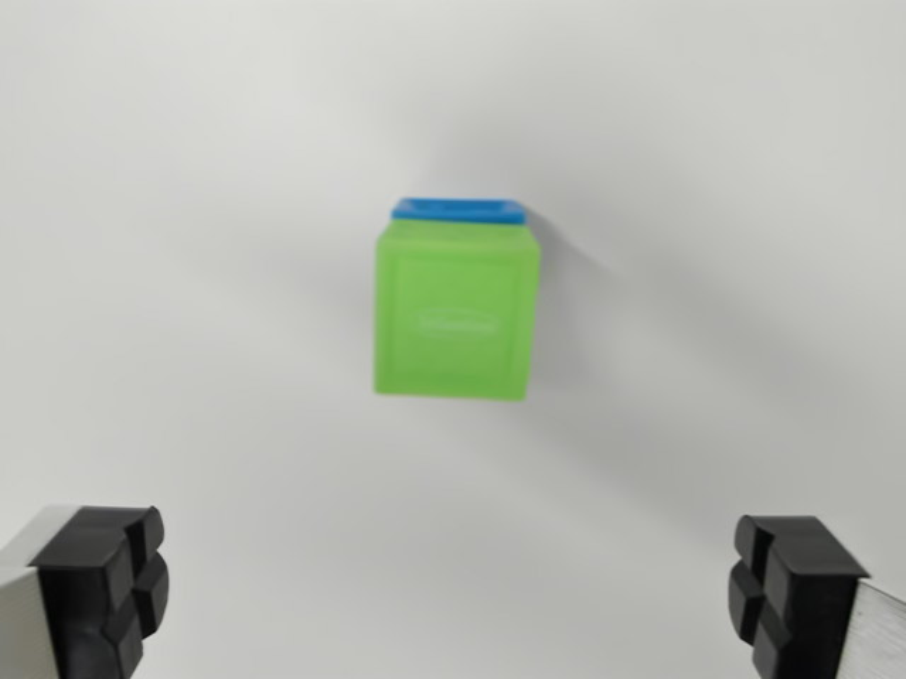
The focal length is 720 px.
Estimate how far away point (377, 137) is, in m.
0.325
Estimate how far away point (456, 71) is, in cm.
31.7
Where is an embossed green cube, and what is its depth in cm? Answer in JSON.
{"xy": [457, 269], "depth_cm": 23.4}
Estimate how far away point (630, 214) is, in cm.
33.3
